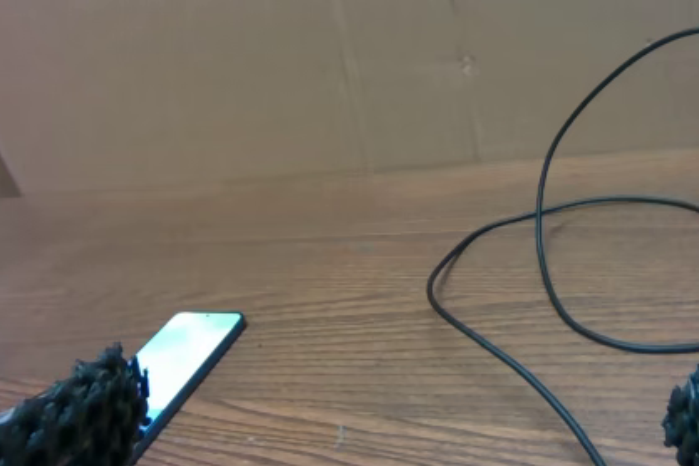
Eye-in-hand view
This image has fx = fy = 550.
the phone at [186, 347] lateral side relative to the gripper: left
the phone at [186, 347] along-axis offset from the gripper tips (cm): 26.2
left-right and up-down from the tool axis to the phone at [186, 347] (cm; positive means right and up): (-18.7, -21.9)
